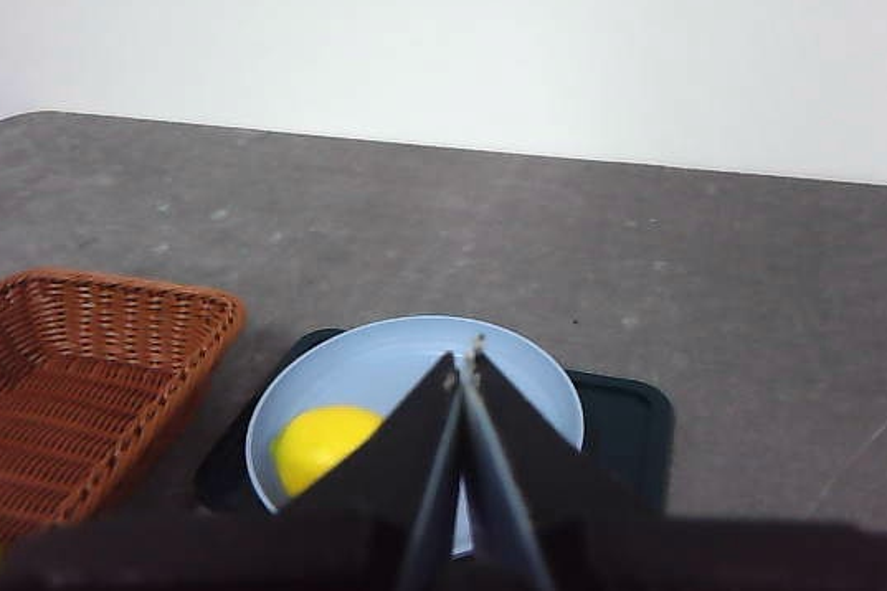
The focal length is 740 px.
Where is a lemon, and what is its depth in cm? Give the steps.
Position in the image: (319, 438)
Edges: (278, 470), (358, 407)
Apparent size = √((358 - 278)² + (470 - 407)²) = 102 px
Actual size ≈ 5.3 cm
Distance from the camera = focal length · actual size / apparent size = 740 · 5.3 / 102 = 38.5 cm
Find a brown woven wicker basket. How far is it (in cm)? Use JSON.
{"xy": [61, 375], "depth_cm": 52.4}
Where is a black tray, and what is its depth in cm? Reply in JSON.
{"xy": [626, 411], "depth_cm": 48.0}
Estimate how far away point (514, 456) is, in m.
0.091
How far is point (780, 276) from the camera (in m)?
0.613
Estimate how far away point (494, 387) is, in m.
0.113
